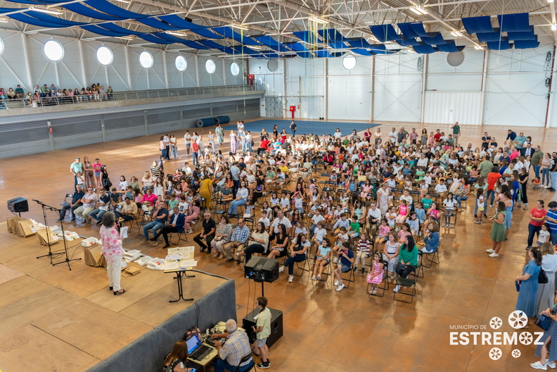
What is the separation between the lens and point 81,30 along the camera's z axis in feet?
86.7

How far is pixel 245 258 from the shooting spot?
914 centimetres

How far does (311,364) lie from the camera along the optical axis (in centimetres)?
598

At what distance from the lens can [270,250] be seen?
30.8 feet

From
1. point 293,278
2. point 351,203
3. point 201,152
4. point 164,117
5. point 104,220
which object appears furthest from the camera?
point 164,117

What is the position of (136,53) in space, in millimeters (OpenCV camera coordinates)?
(-11360, -10574, 30984)

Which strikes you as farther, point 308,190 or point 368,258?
point 308,190

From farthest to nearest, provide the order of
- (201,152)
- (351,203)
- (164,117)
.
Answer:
1. (164,117)
2. (201,152)
3. (351,203)

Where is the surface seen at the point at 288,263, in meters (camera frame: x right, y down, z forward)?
(0.23, 1.72, 8.60)

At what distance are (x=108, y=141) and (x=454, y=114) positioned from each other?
27.4 metres

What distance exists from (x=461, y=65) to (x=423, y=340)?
2961cm

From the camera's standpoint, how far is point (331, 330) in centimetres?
676

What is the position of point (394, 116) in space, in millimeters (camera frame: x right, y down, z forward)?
(10377, -6214, 34844)

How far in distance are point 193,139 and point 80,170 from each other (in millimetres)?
6109

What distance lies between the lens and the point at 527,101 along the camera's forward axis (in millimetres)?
29047

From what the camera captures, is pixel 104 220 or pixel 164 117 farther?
pixel 164 117

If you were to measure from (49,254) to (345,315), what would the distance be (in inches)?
250

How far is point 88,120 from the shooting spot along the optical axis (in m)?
27.5

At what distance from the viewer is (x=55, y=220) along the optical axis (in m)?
12.5

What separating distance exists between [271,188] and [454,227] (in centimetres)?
659

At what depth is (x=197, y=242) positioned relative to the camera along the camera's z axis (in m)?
10.2

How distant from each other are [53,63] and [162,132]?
9886mm

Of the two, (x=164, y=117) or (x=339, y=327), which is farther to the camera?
(x=164, y=117)
